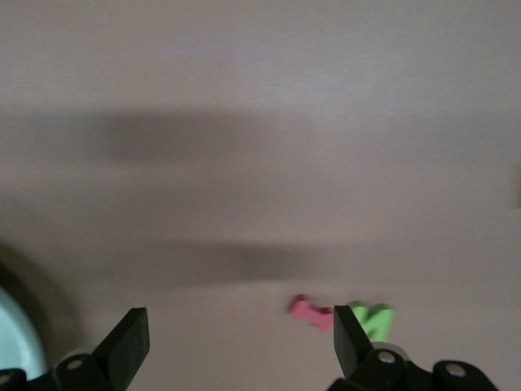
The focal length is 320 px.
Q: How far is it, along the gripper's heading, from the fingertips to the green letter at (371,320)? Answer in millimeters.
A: 64
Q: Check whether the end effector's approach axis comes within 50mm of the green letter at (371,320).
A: No.
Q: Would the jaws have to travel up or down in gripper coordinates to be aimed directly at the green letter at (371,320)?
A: down
